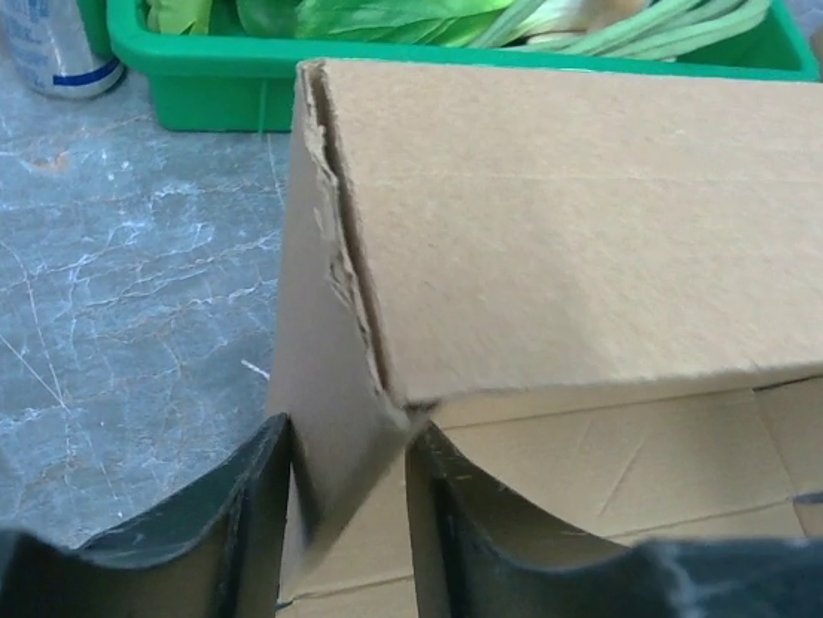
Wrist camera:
Input: After spinning the image a half circle, would the paper box seen at (563, 265) lie right or left of centre?
Output: Left.
Input: To shove the paper box seen at (563, 265) toward the middle of the image, which side of it do you press on, left or right?
Output: Right.
Input: If you stood in front of the camera looking at it, would the can seen at (40, 27) be on your right?
Output: Yes.
